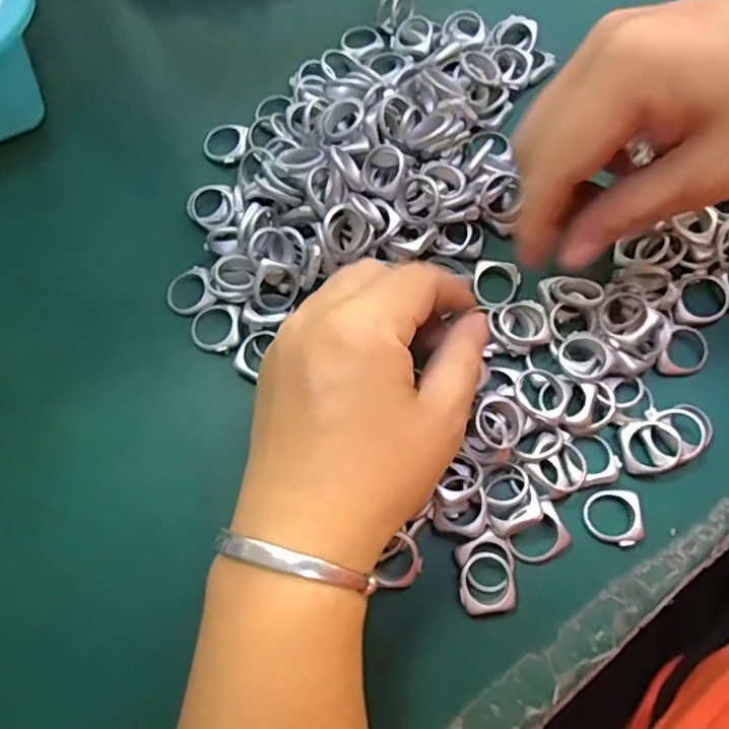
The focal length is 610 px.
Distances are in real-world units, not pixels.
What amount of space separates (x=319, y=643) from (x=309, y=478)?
4.6 centimetres

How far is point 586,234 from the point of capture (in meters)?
0.223

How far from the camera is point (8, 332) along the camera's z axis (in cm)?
27.6

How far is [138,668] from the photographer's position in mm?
228

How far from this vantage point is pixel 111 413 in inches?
10.34

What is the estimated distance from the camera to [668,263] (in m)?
0.265

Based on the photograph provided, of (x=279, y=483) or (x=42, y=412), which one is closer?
(x=279, y=483)

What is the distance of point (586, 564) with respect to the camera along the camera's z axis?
23.4 centimetres

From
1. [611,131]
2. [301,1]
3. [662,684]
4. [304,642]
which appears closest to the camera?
[304,642]

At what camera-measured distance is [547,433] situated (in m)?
0.245

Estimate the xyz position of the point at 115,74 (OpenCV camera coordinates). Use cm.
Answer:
(-13.5, -15.7, 33.0)

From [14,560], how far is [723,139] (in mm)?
293

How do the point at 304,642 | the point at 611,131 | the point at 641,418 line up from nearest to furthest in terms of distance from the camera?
the point at 304,642
the point at 611,131
the point at 641,418

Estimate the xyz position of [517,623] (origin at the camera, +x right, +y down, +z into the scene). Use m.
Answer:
(0.057, 0.097, 0.228)

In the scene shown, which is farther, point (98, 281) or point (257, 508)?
point (98, 281)

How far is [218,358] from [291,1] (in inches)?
8.53

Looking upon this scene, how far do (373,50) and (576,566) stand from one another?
27.1cm

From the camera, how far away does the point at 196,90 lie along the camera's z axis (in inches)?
12.77

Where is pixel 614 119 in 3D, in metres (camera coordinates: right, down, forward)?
(0.078, -0.077, 0.190)

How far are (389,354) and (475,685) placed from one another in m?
0.129

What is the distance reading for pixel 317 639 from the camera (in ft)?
0.568

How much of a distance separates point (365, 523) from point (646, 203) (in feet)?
0.467

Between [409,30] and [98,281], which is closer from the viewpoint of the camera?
[98,281]
